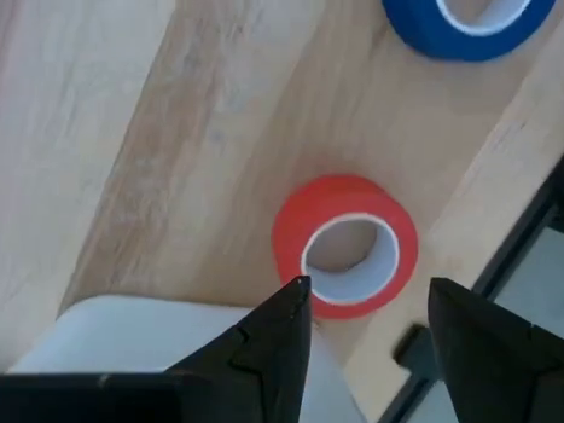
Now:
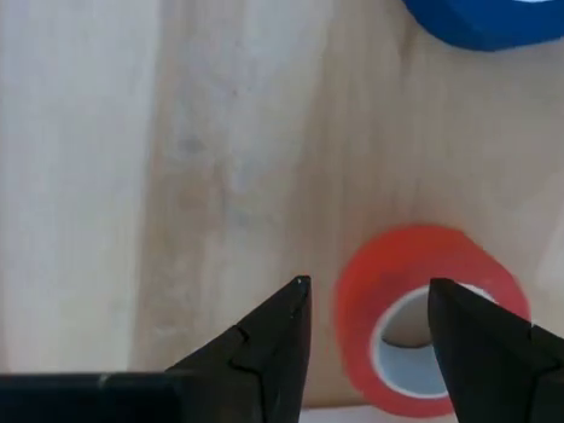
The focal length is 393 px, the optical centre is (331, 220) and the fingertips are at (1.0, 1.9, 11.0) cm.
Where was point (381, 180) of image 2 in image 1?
[334, 133]
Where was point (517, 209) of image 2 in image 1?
[423, 181]
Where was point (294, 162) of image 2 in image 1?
[274, 100]
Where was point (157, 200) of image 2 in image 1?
[152, 100]
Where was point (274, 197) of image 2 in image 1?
[249, 124]
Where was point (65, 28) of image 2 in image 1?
out of view
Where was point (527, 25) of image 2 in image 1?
[460, 47]
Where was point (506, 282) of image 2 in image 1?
[410, 233]
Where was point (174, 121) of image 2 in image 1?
[186, 38]
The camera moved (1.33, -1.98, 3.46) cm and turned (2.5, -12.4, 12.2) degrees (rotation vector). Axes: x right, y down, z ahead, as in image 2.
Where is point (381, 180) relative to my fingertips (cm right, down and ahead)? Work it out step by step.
In image 1: (334, 133)
Lens distortion: small
With the camera's turn undone = (334, 133) rotated by (-2.5, 12.4, -12.2) degrees = (402, 141)
Shift in y = 141 - 180 = -39 px
Pixels from centre = 141 - 220 = -79 px
Depth = (focal length * move down - pixels from centre * move ahead) / shift = (393 * (-1.98) - (-79) * 3.46) / (-39) = (-778.14 - (-273.34)) / (-39) = -504.8 / (-39) = 12.9 cm
Right of the camera = (x - centre x) * depth / focal length = (381 - 331) * 12.9 / 393 = 1.6 cm
Down from the camera = (y - centre y) * depth / focal length = (180 - 220) * 12.9 / 393 = -1.3 cm
From the fingertips = (right, down, depth) - fingertips = (1.6, -1.3, 12.9) - (1.0, 1.9, 11.0) = (0.6, -3.2, 1.9) cm
Between the fingers? no
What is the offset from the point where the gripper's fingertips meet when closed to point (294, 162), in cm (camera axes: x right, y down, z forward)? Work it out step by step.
In image 1: (274, 100)
Lens distortion: small
With the camera's turn undone = (274, 100) rotated by (-2.5, 12.4, -12.2) degrees = (337, 125)
Shift in x = 337 - 294 = 43 px
Pixels from centre = 337 - 331 = 6 px
Depth = (focal length * move right - pixels from centre * move ahead) / shift = (393 * 1.33 - 6 * 3.46) / 43 = (522.69 - 20.76) / 43 = 501.93 / 43 = 11.7 cm
Right of the camera = (x - centre x) * depth / focal length = (294 - 331) * 11.7 / 393 = -1.1 cm
Down from the camera = (y - centre y) * depth / focal length = (162 - 220) * 11.7 / 393 = -1.7 cm
From the fingertips = (right, down, depth) - fingertips = (-1.1, -1.7, 11.7) - (1.0, 1.9, 11.0) = (-2.1, -3.6, 0.7) cm
Between the fingers? no
